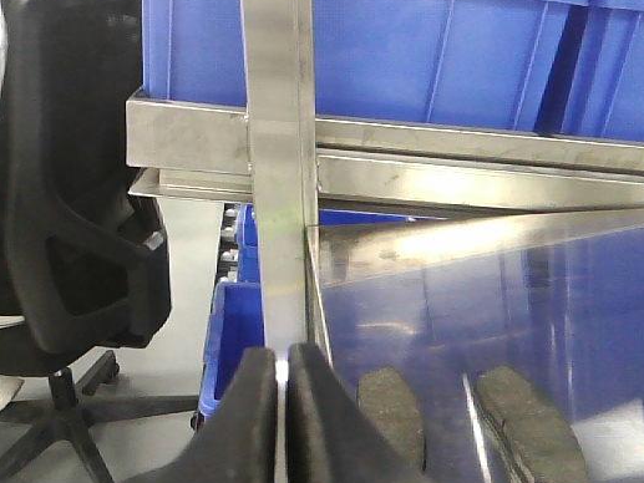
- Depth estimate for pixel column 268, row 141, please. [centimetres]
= 58.4
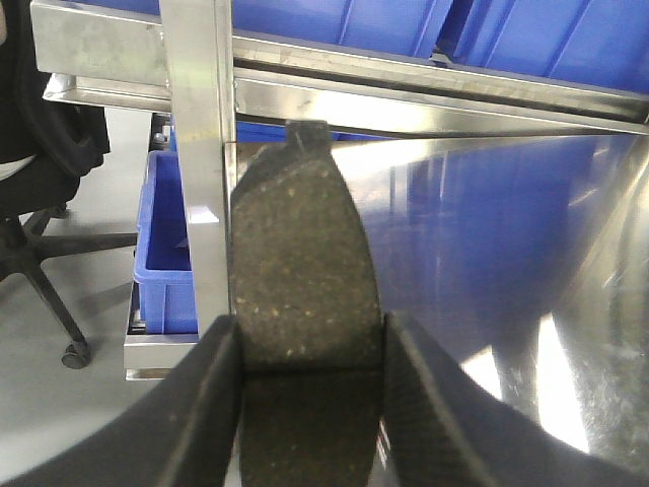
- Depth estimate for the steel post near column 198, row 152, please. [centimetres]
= 54.8
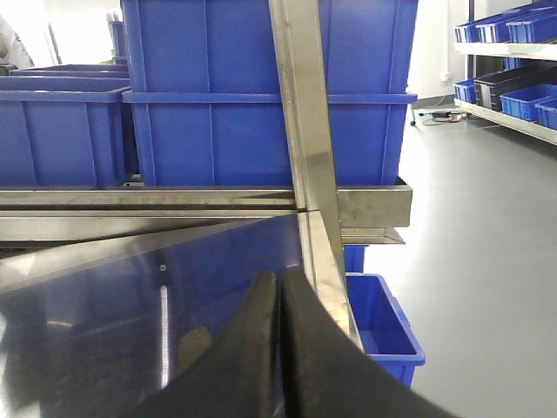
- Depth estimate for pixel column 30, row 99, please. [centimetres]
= 67.7
